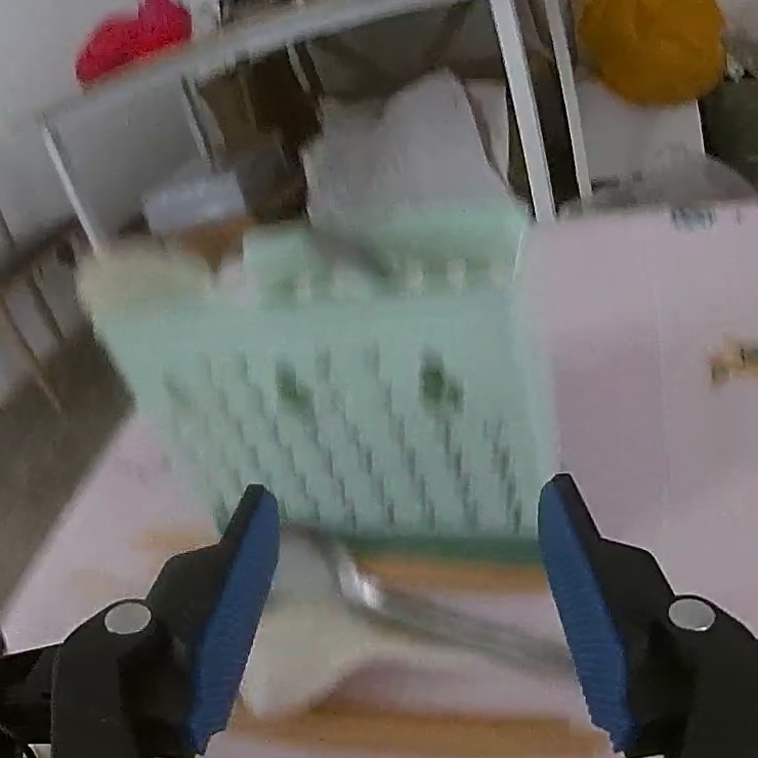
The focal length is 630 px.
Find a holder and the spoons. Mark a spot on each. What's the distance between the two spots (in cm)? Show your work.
Holder: pixel (350, 384), depth: about 22.1 cm
Spoons: pixel (412, 615), depth: about 25.0 cm
Gap in the image plane: about 10.3 cm
Depth gap = 25.0 - 22.1 = 2.9 cm
Straight-line distance = sqrt(gap in the image plane^2 + depth gap^2) = sqrt(10.3^2 + 2.9^2) = 10.7 cm
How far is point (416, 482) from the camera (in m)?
0.24
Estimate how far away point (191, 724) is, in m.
0.07
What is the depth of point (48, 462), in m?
1.29
